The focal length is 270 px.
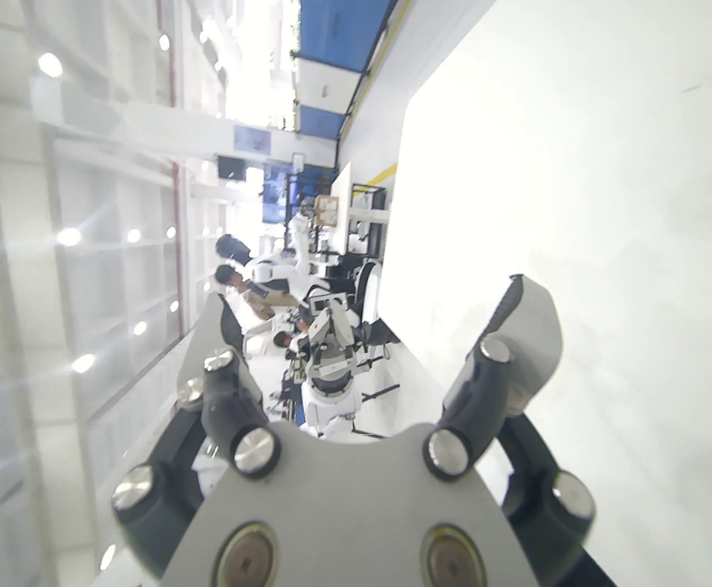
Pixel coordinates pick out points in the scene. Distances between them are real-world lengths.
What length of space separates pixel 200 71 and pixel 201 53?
1.191 ft

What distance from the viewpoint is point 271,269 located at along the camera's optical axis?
1.74m

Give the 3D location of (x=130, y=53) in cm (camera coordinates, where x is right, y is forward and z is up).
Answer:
(-460.6, 490.0, 451.9)

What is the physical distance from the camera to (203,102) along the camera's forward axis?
18.190 feet

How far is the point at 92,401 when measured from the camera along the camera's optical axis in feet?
12.09

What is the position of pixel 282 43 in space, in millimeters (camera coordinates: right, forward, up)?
(-1565, 4970, 4730)

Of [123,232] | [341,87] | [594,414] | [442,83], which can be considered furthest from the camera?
[123,232]

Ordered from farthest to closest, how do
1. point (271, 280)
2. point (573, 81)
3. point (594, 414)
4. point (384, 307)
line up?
point (271, 280) → point (384, 307) → point (573, 81) → point (594, 414)

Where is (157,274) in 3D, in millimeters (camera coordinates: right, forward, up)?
(-4035, 4897, 94)

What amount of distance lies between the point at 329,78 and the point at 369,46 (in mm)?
717

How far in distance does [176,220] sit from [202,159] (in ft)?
4.88

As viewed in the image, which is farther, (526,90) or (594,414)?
(526,90)

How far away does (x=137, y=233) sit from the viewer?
15.315ft

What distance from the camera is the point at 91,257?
3872 millimetres

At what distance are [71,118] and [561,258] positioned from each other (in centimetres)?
718.1

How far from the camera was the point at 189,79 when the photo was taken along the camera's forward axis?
5363 mm

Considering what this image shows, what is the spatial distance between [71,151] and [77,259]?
1728 millimetres

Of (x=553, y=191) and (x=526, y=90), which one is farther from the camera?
(x=526, y=90)

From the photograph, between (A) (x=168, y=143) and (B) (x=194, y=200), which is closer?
(A) (x=168, y=143)

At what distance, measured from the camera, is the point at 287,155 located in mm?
4886

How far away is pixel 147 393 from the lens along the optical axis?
14.567ft

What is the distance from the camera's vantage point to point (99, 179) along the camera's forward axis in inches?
163.21

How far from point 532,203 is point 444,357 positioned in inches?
10.37
